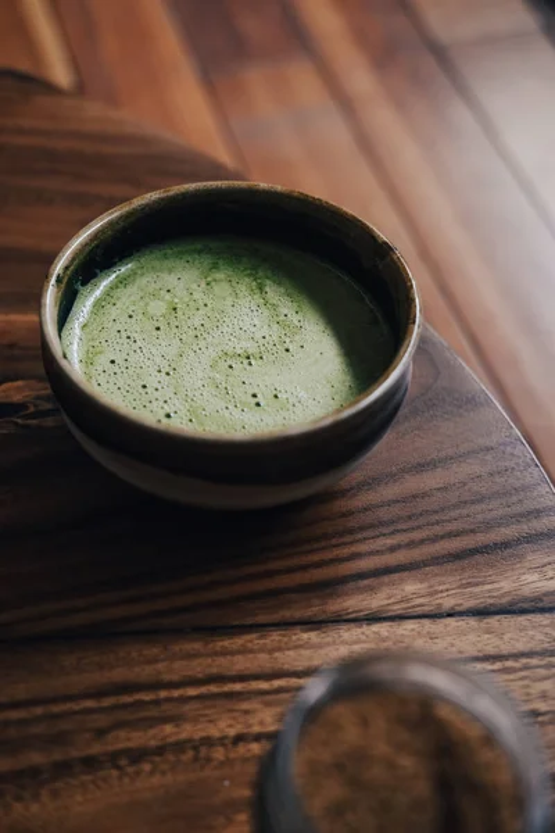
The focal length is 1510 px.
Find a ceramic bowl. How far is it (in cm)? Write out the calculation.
Location: (212, 451)
Edge pixels: (63, 407), (415, 288)
Apparent size = √((415 − 63)² + (407 − 288)²) = 372 px
Real size ≈ 11.8 cm
Depth = focal length × real size ÷ apparent size = 1510 × 11.8 ÷ 372 = 47.9 cm
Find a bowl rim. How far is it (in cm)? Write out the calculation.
Location: (204, 435)
Edge pixels: (40, 299), (418, 338)
Apparent size = √((418 − 40)² + (338 − 299)²) = 380 px
Real size ≈ 12.1 cm
Depth = focal length × real size ÷ apparent size = 1510 × 12.1 ÷ 380 = 48.1 cm
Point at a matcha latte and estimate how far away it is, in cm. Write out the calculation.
Location: (228, 335)
Edge pixels: (64, 329), (394, 343)
Apparent size = √((394 − 64)² + (343 − 329)²) = 330 px
Real size ≈ 11.6 cm
Depth = focal length × real size ÷ apparent size = 1510 × 11.6 ÷ 330 = 53.1 cm
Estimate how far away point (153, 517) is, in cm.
50.7
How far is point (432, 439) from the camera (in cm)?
54.3
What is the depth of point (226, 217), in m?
0.55
